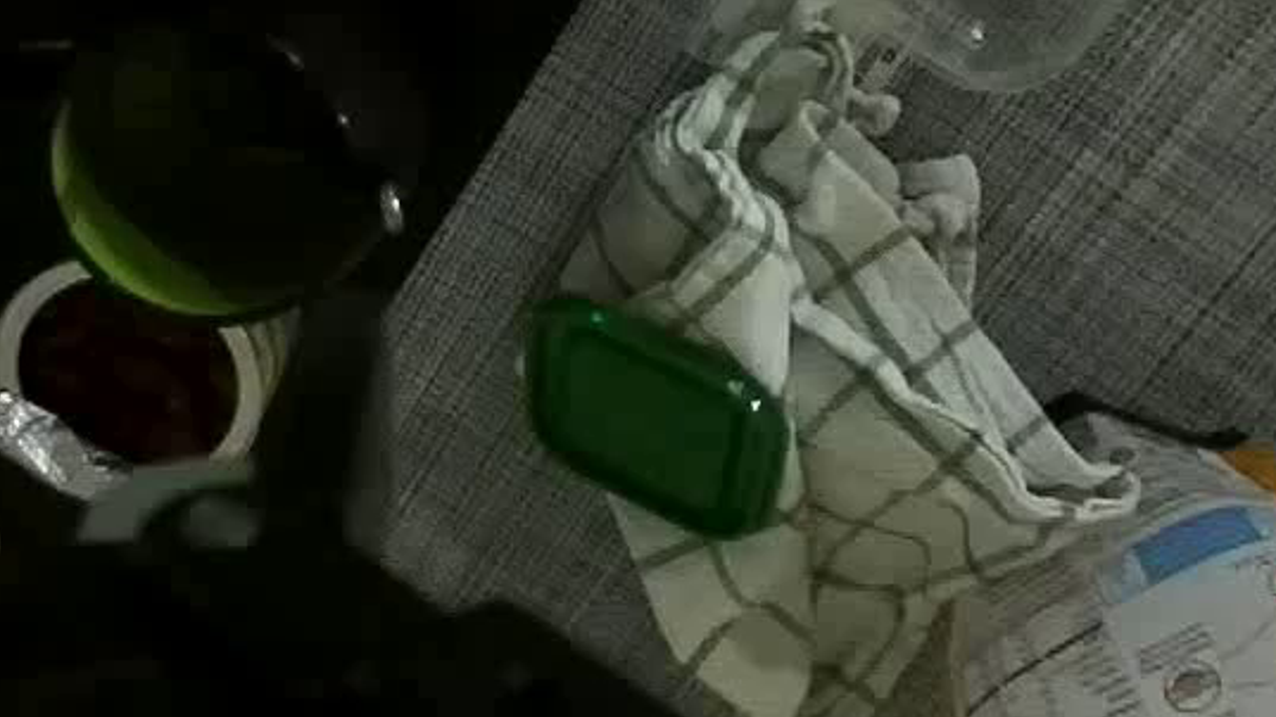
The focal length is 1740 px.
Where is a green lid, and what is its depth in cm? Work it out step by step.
Pixel: (657, 419)
Endpoints: (528, 360), (783, 476)
Span in the image = √((783 - 528)² + (476 - 360)²) = 280 px
Actual span ≈ 8.7 cm
Distance = focal length × actual span / span in the image = 1740 × 8.7 / 280 = 54.1 cm
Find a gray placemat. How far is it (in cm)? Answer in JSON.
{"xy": [1267, 174], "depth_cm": 54.1}
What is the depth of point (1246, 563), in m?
0.479
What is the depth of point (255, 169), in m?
0.549
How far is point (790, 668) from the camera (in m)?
0.567
